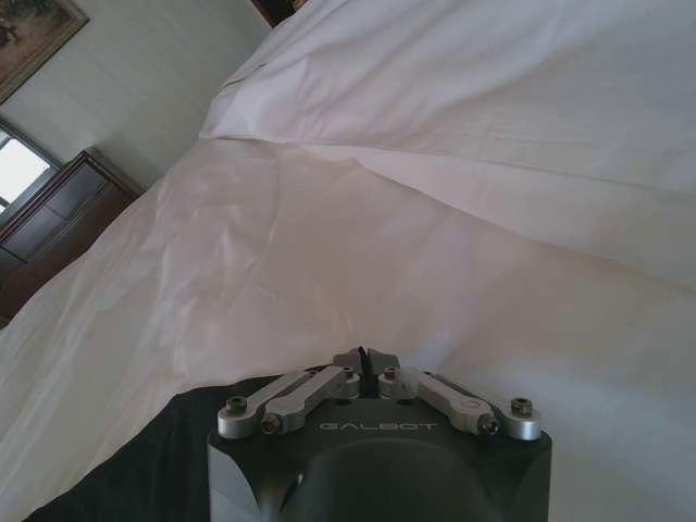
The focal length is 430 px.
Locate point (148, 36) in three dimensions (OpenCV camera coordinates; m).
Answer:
(-1.340, -1.573, 2.908)

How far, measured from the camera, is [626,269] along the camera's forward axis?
161 millimetres

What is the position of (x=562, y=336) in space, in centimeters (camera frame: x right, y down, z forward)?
(8.7, 2.8, 16.7)

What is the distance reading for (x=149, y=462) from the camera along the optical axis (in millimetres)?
315

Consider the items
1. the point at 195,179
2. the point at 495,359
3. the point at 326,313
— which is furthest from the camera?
the point at 195,179

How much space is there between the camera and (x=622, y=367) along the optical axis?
5.69 inches

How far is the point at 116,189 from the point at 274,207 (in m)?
2.589

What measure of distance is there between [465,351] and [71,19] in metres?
3.494

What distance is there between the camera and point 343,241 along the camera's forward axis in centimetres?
32.7

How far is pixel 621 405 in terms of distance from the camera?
0.457ft

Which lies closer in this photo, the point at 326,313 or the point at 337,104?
the point at 326,313

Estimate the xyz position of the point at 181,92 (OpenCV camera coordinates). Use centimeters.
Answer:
(-118.1, -125.3, 308.9)

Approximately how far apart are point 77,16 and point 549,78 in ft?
11.358

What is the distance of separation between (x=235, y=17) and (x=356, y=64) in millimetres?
3267

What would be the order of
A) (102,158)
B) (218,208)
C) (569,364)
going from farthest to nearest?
1. (102,158)
2. (218,208)
3. (569,364)

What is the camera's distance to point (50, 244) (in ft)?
8.604

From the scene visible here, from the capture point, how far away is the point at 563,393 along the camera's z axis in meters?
0.156

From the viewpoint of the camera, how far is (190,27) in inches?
117.89

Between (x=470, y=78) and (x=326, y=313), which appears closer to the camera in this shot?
(x=470, y=78)

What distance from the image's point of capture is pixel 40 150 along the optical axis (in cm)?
283.9

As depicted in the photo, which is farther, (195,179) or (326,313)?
(195,179)

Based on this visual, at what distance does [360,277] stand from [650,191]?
17.5 centimetres

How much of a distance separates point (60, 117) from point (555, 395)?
11.455 feet
